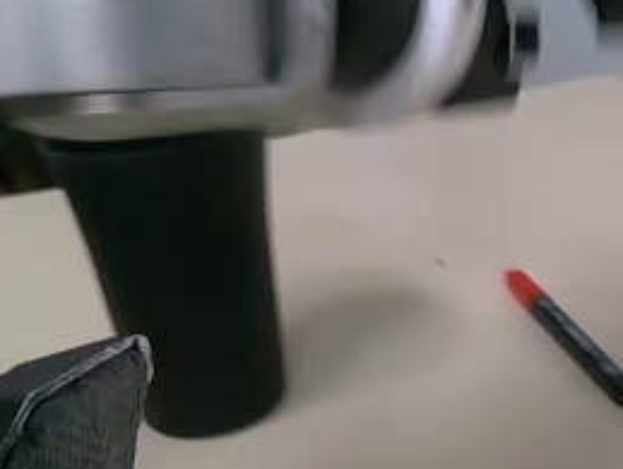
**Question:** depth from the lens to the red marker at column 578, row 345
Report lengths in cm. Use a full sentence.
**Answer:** From the lens, the red marker at column 578, row 345 is about 35.6 cm away.

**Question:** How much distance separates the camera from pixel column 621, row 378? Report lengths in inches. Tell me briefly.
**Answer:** The depth of pixel column 621, row 378 is 13.0 in.

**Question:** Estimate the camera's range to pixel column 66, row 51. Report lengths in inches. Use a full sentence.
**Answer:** The range from the camera to pixel column 66, row 51 is 6.3 in.

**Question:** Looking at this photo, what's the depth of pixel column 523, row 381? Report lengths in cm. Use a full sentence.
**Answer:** Looking through the camera, pixel column 523, row 381 is about 34.8 cm away.

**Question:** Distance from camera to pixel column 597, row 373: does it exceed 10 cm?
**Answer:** Yes

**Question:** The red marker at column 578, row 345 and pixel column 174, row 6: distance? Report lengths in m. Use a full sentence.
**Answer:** From the red marker at column 578, row 345 to pixel column 174, row 6 it is 0.243 m.

